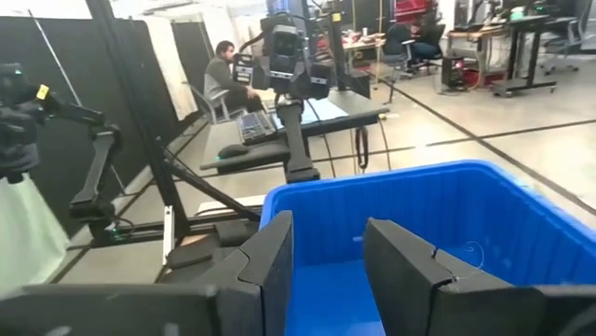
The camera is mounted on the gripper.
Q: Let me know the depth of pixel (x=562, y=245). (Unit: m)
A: Around 0.404 metres.
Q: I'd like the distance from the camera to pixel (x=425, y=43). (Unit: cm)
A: I'd say 516.4 centimetres.
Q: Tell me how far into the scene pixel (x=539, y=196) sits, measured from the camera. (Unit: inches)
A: Roughly 18.2 inches from the viewpoint.
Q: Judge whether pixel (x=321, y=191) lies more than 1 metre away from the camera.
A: Nope
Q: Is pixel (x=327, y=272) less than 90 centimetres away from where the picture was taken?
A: Yep
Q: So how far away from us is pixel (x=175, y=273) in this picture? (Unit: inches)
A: About 26.9 inches.
